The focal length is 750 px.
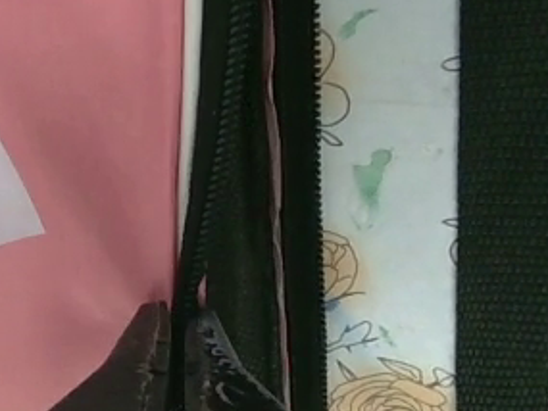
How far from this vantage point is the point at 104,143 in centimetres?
14.3

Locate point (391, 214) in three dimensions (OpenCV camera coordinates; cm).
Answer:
(2.3, 0.2, 15.1)

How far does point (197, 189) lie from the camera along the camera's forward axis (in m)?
0.136

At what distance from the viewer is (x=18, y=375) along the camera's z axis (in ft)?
0.557

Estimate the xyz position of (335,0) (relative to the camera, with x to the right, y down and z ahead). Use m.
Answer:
(0.011, -0.037, 0.139)

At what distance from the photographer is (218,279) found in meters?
0.150

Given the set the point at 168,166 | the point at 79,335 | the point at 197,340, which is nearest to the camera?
the point at 197,340

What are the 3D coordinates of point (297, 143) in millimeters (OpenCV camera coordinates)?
(4, -12, 147)

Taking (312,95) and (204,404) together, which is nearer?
(204,404)

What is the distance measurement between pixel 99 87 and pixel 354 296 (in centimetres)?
6.7

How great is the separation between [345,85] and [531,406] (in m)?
0.078

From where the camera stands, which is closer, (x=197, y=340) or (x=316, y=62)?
(x=197, y=340)

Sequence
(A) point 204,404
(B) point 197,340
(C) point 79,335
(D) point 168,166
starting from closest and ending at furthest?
(A) point 204,404, (B) point 197,340, (D) point 168,166, (C) point 79,335

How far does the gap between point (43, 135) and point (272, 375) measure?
0.234ft

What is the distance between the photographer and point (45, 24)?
138 mm

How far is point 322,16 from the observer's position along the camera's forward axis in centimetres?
14.0

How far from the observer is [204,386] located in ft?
0.321

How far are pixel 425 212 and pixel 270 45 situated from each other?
0.044m

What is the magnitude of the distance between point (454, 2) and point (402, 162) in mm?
30

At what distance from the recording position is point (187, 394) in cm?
9.7

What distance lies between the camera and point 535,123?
14.1 centimetres

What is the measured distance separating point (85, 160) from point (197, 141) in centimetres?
2.6
